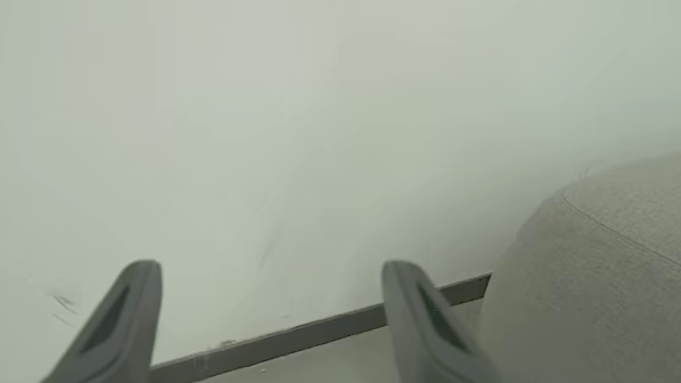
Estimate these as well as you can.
Q1. At what distance from the camera does point [248, 142] appear (millimetres)?
A1. Approximately 667 mm.

Q2. Need depth of point [2, 306] from the camera. Answer in millimetres.
A2. Point [2, 306] sits about 600 mm away.

Q3. Which of point [493, 141] and point [569, 190] is at the greater distance from the camera?
A3. That would be point [493, 141].

Q4. What's the distance to point [552, 126] from the camera position (millimetres)?
A4. Somewhere near 911 mm.

